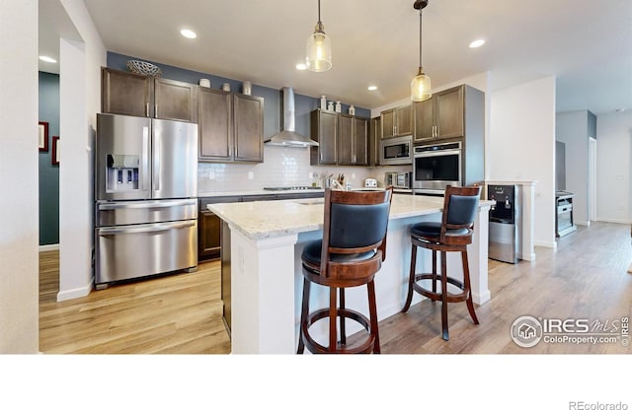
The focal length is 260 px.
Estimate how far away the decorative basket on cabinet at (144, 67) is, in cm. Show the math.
Opposite edges: (126, 64), (161, 71)
Physical span ≈ 41.4 cm
Span in pixels = √((161 - 126)² + (71 - 64)²) = 36 px
Distance = focal length × physical span / span in pixels = 260 × 41.4 / 36 = 299.0 cm
